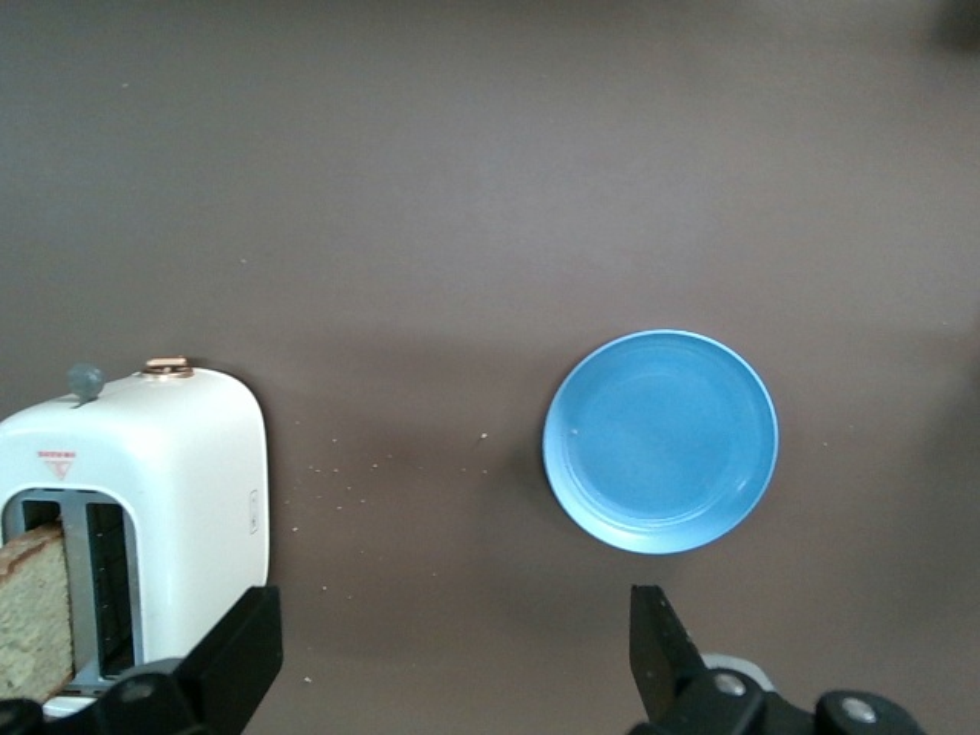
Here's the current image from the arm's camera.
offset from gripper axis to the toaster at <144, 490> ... left: 21.4 cm, down: 3.1 cm
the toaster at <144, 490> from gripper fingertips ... 30.0 cm
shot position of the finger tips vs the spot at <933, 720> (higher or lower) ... higher
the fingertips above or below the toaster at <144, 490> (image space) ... below
